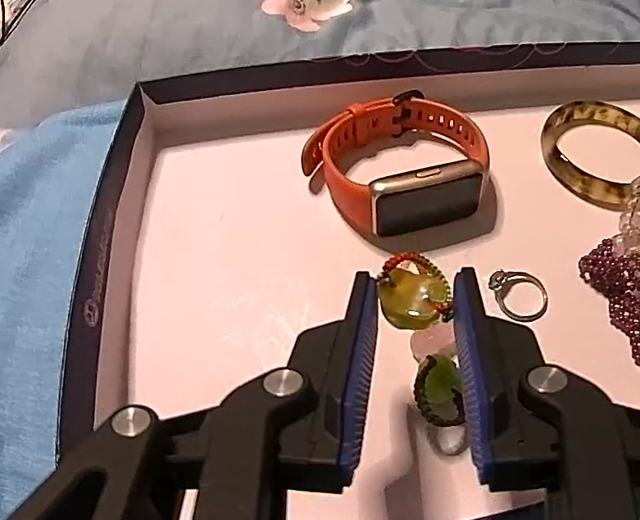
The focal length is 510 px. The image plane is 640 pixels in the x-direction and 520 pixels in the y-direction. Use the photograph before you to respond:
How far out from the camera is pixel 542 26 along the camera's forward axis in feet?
1.340

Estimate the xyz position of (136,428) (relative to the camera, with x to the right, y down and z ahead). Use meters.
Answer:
(-0.031, 0.029, 0.077)

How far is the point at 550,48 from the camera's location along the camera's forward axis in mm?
208

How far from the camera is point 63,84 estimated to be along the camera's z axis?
0.364 metres

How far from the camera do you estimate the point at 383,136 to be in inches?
8.53

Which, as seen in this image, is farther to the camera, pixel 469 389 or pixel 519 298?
pixel 519 298

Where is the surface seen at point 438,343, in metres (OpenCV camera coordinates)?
(0.036, 0.027, 0.154)

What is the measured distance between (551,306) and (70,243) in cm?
19.1

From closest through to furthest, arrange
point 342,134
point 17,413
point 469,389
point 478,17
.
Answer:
point 469,389 → point 17,413 → point 342,134 → point 478,17

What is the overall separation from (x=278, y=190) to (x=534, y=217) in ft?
0.341

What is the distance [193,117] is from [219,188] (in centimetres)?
4.0

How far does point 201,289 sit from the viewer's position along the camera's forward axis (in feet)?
0.596

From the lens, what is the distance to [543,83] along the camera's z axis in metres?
0.218

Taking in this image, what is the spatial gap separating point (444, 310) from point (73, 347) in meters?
0.107

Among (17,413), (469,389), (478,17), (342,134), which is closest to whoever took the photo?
(469,389)

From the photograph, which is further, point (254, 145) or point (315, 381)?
point (254, 145)

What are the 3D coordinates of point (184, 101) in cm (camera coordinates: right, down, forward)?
(-6.4, -6.9, 21.7)

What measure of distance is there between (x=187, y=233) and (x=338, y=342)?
0.114 m

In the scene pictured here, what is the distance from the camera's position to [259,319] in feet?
0.568

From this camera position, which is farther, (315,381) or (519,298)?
(519,298)

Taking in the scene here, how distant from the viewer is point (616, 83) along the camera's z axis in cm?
21.8

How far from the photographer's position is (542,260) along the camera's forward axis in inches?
6.88

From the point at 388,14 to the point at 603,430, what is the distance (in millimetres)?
487
